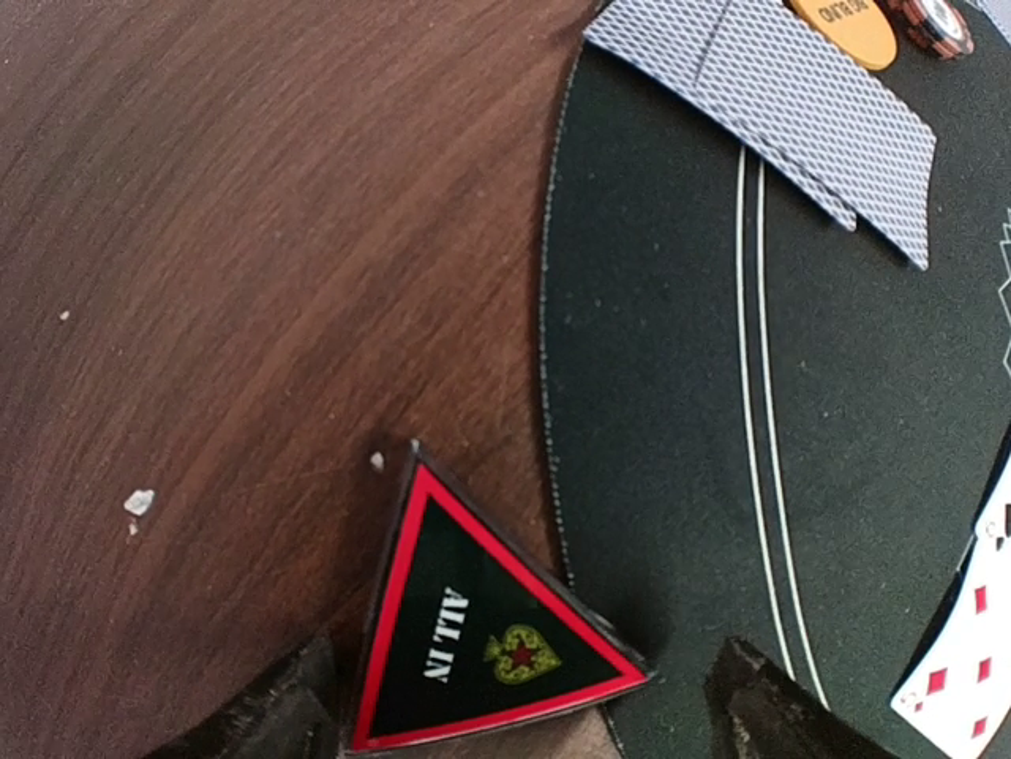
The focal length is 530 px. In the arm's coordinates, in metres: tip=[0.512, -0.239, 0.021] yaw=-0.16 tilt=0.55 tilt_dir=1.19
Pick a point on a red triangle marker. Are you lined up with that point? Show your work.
Red triangle marker: at (485, 644)
Going straight down, the gripper lands at: (525, 671)
Gap right in the picture ≈ -0.008 m
Gap up in the picture ≈ 0.008 m
Picture right, in the arm's axes = (cos(yaw), sin(yaw)) = (cos(-0.16), sin(-0.16)) = (0.987, -0.159)
Picture up, in the arm's axes = (-sin(yaw), cos(yaw)) = (0.159, 0.987)
Move = gap right * picture right + gap up * picture up = -0.008 * (0.987, -0.159) + 0.008 * (0.159, 0.987) = (-0.007, 0.009) m
Target = tip + move = (0.512, -0.239) + (-0.007, 0.009) = (0.505, -0.230) m
Length of the move = sqrt((-0.007)^2 + 0.009^2) = 0.011 m
Lined up (within 0.02 m)? 0.011 < 0.02, so yes
